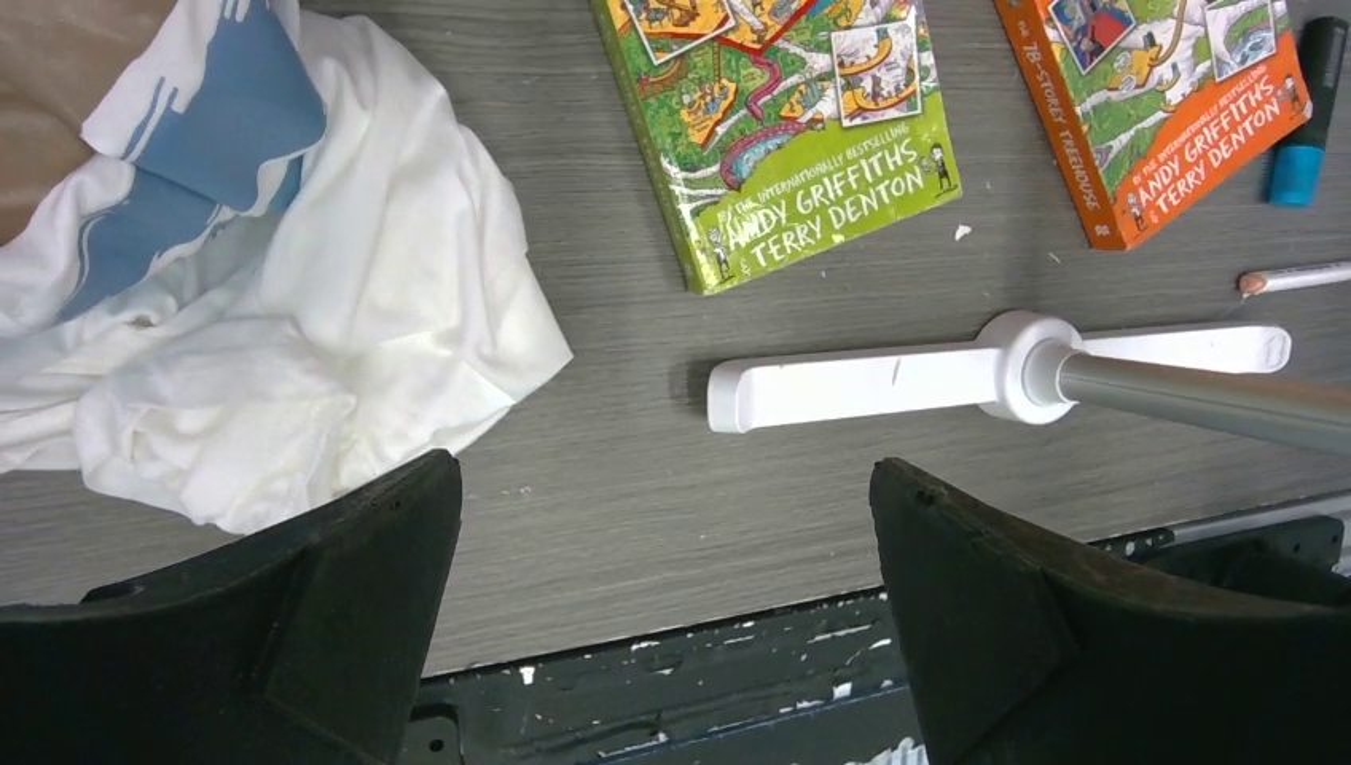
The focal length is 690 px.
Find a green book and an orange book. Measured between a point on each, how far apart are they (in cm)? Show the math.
Green book: at (781, 129), depth ≈ 28.7 cm
Orange book: at (1171, 120), depth ≈ 35.0 cm
Gap in the image plane ≈ 21.3 cm
Depth gap = 35.0 - 28.7 = 6.3 cm
Total distance = √(gap in the image plane² + depth gap²) = √(21.3² + 6.3²) = 22.2 cm
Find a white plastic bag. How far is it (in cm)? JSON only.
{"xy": [273, 319], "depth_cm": 23.5}
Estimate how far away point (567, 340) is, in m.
0.302
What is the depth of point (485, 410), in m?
0.278
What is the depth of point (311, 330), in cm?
23.9
